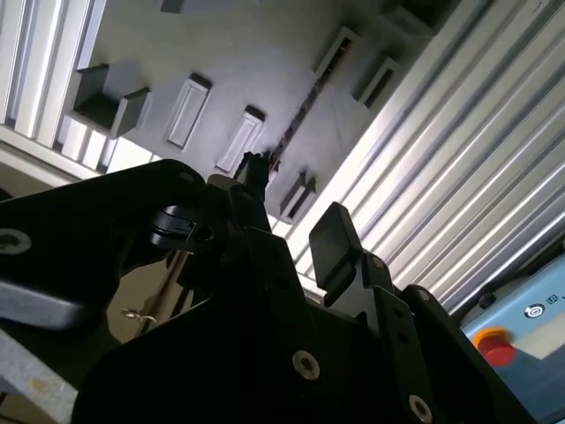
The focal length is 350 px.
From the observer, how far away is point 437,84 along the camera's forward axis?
264 millimetres

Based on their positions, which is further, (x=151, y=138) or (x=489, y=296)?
(x=489, y=296)

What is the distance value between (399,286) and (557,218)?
6.06 inches

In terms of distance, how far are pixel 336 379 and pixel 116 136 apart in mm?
239

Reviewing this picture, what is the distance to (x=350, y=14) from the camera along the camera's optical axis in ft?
0.785

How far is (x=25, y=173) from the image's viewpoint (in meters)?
0.314

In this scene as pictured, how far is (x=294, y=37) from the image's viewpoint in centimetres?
24.7

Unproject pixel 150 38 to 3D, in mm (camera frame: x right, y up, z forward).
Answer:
(-94, 125, 250)

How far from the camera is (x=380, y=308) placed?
0.090 meters

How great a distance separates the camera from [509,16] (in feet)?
0.789

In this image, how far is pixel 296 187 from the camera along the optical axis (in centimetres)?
28.9

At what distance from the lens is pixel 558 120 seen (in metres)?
0.273

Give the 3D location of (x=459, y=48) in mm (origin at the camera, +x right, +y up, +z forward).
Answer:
(129, 119, 251)

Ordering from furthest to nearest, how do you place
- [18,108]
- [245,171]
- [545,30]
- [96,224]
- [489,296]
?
1. [489,296]
2. [18,108]
3. [545,30]
4. [245,171]
5. [96,224]

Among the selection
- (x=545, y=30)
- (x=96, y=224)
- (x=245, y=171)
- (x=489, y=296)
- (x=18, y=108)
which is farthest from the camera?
(x=489, y=296)

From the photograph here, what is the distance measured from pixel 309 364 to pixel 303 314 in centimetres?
1.2

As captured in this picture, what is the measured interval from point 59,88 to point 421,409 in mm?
323

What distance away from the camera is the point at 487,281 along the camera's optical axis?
1.151 ft

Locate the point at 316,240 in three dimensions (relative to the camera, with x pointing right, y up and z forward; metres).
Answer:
(0.015, -0.013, 0.149)

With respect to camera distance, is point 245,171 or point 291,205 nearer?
point 245,171

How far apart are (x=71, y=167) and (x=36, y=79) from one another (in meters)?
0.074

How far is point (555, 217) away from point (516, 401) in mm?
305
